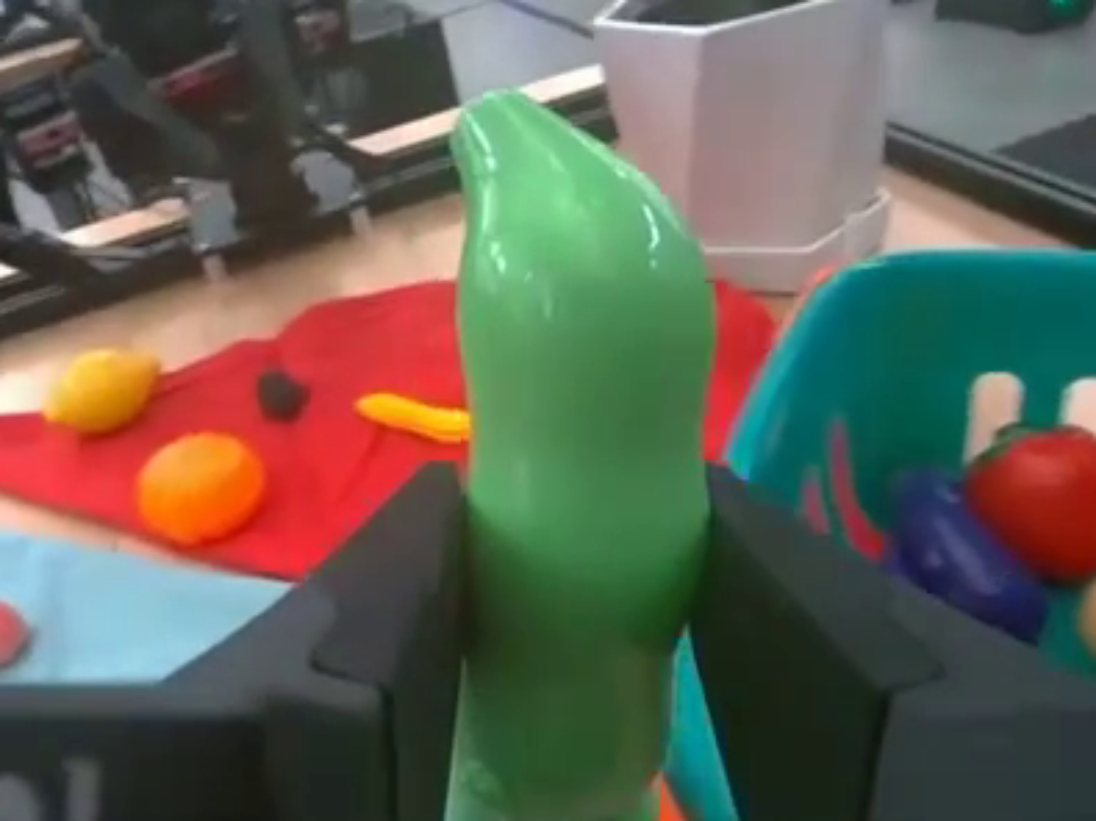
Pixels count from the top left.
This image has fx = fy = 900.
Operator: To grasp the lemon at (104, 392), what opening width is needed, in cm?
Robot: Approximately 4.3 cm
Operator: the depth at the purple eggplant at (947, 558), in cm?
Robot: Approximately 26.2 cm
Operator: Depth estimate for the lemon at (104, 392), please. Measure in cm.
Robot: Approximately 47.0 cm
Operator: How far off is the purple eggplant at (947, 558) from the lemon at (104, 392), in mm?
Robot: Approximately 395 mm
